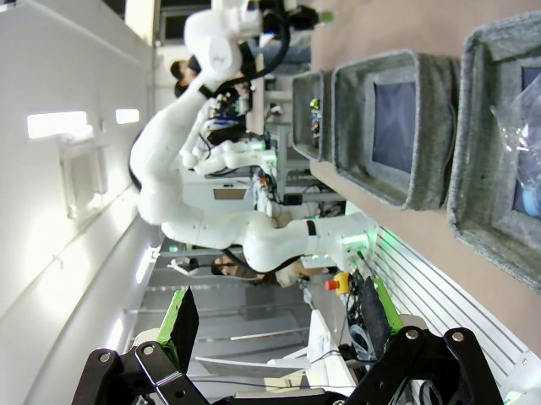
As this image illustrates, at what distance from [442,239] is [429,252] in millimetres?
40

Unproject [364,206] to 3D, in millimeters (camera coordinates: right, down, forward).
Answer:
(215, -9, 671)

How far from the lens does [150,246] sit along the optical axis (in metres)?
4.937

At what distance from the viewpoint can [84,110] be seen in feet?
8.850

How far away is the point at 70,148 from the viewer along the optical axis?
243.1 centimetres

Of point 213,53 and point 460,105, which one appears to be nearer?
point 460,105

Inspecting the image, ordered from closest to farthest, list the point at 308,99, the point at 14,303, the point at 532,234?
1. the point at 532,234
2. the point at 308,99
3. the point at 14,303

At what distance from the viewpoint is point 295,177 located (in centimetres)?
272.3

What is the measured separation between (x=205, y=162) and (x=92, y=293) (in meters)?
1.748

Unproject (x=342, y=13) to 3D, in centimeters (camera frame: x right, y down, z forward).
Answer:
(19.1, -51.0, 66.8)

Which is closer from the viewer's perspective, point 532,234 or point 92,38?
point 532,234

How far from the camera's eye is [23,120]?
1.654 meters

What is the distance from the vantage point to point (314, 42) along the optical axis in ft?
3.019

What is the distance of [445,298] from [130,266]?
4.039 m

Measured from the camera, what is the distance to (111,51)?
330.9cm

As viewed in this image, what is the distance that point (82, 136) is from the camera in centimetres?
268.2

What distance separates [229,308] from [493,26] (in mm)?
4325

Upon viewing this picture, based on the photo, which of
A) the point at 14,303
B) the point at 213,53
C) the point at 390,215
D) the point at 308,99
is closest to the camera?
the point at 390,215

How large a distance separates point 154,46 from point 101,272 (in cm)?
443.1

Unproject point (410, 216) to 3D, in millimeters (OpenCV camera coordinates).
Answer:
(244, 10, 496)

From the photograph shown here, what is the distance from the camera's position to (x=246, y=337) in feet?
12.656

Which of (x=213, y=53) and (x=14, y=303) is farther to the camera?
(x=14, y=303)

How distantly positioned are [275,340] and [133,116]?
3.950 meters
